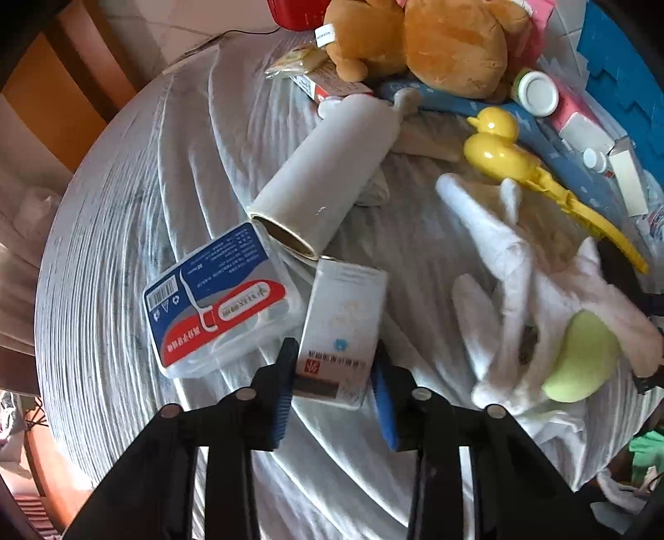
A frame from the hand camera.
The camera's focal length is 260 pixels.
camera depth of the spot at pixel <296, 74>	216 mm.
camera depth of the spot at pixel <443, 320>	140 mm.
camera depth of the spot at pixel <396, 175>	182 mm.
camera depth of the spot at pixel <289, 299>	128 mm.
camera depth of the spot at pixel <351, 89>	199 mm.
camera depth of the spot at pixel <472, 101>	194 mm.
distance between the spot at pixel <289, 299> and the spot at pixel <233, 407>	65 mm.
